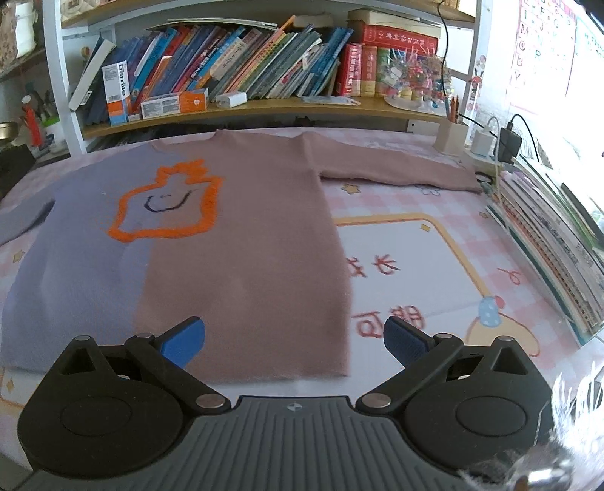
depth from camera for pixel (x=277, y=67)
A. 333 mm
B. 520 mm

B

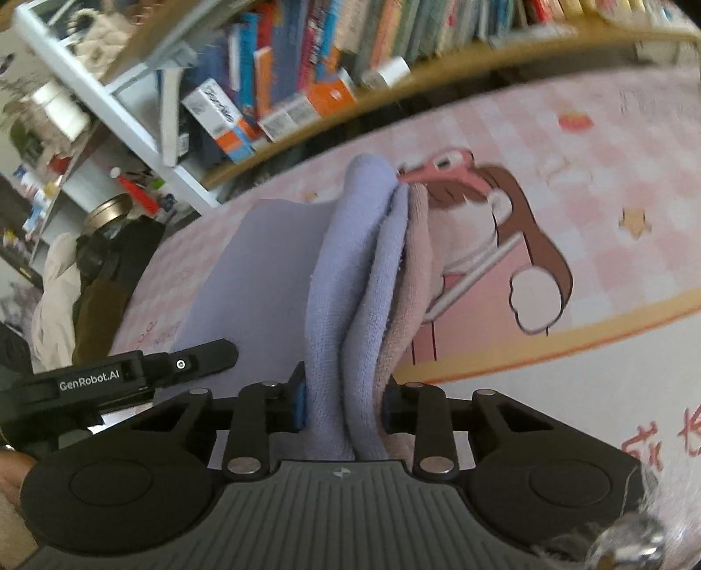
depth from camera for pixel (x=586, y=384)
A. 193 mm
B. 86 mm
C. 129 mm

C

